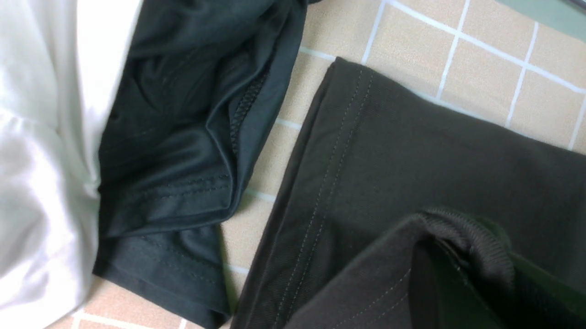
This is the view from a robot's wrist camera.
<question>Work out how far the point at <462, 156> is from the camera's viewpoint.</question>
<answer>I'd say 22.8 centimetres.</answer>
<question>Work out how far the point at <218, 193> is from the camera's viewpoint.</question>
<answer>I'd say 19.3 centimetres.</answer>
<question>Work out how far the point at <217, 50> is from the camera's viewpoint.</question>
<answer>I'd say 17.8 centimetres.</answer>
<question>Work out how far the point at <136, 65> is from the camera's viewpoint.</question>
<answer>I'd say 15.4 centimetres.</answer>
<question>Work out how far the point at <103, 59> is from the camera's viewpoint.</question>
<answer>I'd say 12.3 centimetres.</answer>
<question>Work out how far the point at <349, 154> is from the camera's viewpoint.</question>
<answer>I'd say 21.1 centimetres.</answer>
